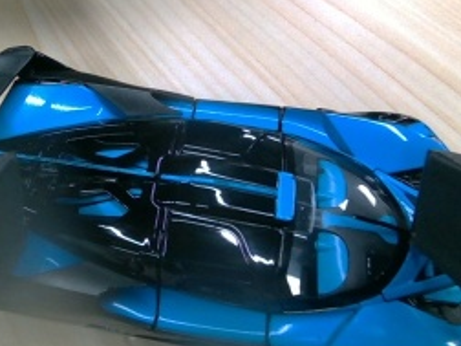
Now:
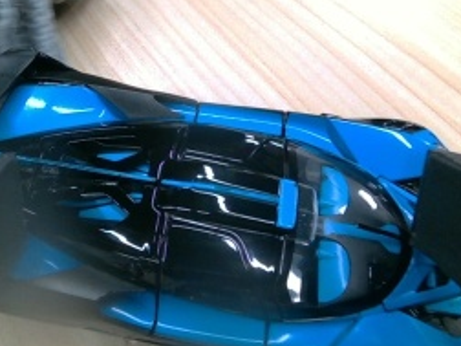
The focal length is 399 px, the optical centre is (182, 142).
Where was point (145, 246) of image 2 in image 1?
[145, 241]
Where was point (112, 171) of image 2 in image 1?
[111, 167]
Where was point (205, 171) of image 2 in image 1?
[204, 165]
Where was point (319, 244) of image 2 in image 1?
[317, 236]
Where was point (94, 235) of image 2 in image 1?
[94, 231]
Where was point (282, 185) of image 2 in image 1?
[280, 178]
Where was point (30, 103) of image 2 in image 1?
[28, 102]
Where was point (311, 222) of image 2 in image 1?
[310, 215]
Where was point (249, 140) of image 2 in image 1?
[246, 134]
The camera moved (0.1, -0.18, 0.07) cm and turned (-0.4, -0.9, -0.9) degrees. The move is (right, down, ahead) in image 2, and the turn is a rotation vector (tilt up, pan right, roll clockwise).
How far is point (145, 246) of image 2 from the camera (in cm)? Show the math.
In image 1: (145, 241)
Lens distortion: small
With the camera's turn undone = (145, 241) rotated by (0.4, 0.9, 0.9) degrees = (150, 237)
Disparity in y = 237 − 246 = -9 px, too small to triangulate
Estimated depth ≈ 8.8 cm
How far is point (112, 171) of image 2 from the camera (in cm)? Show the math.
In image 1: (111, 167)
Lens distortion: small
With the camera's turn undone = (111, 167) rotated by (0.4, 0.9, 0.9) degrees = (117, 163)
Disparity in y = 163 − 171 = -8 px, too small to triangulate
Estimated depth ≈ 9.6 cm
